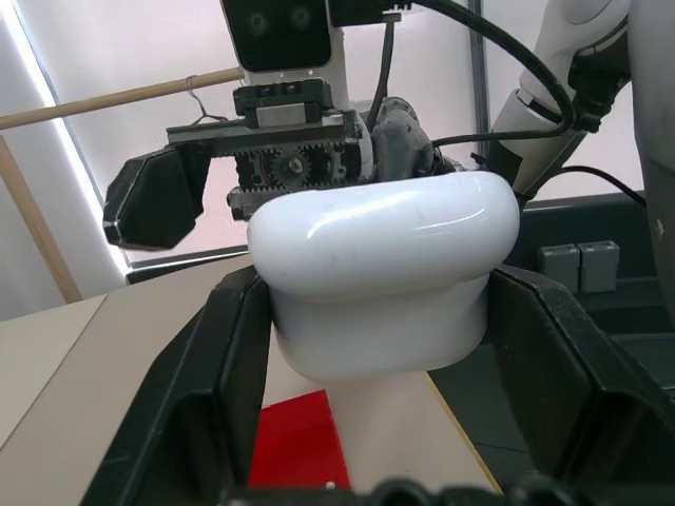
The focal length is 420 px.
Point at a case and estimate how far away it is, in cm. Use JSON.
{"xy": [379, 274], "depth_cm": 7.8}
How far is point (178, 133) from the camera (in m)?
0.16
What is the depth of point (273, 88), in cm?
16.1
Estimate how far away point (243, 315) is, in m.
0.08
